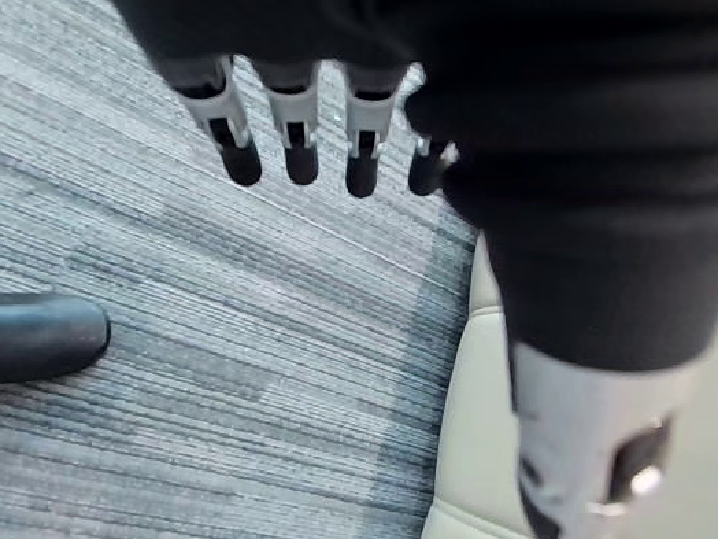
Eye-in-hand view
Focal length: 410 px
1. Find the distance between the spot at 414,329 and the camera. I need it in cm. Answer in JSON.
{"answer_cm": 51.4}
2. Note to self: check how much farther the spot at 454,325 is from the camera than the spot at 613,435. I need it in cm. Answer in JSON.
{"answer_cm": 47.8}
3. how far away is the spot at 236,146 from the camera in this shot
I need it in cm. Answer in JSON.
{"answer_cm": 15.5}
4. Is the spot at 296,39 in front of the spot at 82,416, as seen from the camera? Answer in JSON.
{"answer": true}
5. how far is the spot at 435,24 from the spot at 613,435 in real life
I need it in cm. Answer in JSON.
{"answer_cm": 6.6}
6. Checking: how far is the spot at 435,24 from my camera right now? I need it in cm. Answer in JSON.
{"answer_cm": 4.7}
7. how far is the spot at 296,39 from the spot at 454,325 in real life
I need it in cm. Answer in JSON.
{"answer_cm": 50.6}
